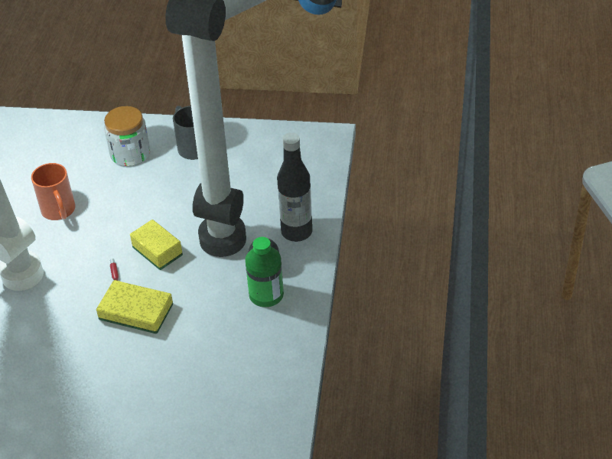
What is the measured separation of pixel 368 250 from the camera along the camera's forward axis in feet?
10.771

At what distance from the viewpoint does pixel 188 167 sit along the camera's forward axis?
227.8 cm

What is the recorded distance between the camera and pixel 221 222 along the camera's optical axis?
204.5cm

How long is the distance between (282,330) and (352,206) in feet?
4.823

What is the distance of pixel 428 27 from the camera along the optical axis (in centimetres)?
403.0

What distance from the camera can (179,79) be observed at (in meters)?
3.874

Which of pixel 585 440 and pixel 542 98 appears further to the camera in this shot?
pixel 542 98

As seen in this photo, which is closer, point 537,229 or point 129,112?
point 129,112

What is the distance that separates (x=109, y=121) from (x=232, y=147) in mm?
255

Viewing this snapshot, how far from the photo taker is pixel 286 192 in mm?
2036

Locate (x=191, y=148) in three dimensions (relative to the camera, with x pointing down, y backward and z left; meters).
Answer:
(-0.164, -2.271, 0.230)

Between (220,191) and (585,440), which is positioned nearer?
(220,191)

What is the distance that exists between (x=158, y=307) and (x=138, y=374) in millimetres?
129

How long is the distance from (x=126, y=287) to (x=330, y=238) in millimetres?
392

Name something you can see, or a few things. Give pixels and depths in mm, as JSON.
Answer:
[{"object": "jar", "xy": [126, 136], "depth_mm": 2229}]

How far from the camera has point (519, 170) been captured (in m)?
3.493

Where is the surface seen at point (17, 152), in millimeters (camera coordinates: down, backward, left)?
(-158, -2329, 593)

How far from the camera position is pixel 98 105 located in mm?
3790
